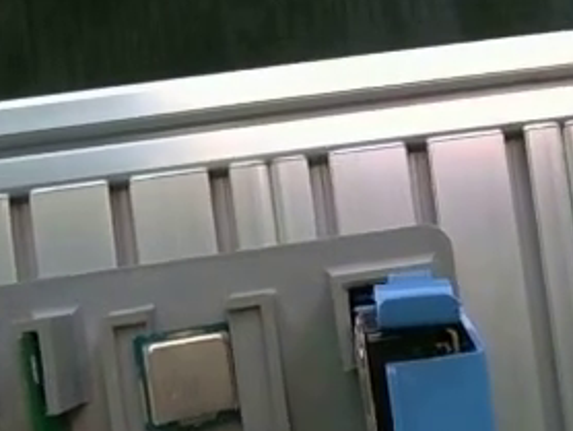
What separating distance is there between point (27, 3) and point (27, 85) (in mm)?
116

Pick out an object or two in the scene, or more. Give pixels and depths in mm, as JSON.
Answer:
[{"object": "chip", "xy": [186, 380], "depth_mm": 309}, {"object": "disk", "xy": [423, 413], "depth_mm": 162}]

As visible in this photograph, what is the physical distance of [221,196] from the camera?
0.333 m

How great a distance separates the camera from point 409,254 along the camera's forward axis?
31.4cm

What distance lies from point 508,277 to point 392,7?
876 mm

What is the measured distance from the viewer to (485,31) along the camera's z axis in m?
1.117

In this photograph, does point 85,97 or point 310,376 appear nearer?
point 310,376

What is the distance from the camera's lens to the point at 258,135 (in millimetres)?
330

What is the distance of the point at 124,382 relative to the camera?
0.312 m

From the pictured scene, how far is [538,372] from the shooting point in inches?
12.39

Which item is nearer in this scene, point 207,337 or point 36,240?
point 207,337

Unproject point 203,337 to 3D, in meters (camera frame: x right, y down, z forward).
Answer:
(-0.031, 0.046, 0.313)

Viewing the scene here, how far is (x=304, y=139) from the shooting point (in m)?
0.328

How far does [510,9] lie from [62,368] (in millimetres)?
964

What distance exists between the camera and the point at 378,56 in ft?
1.070

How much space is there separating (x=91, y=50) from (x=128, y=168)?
881mm

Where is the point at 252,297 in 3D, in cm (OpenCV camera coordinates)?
(-1.2, 3.1, 30.8)
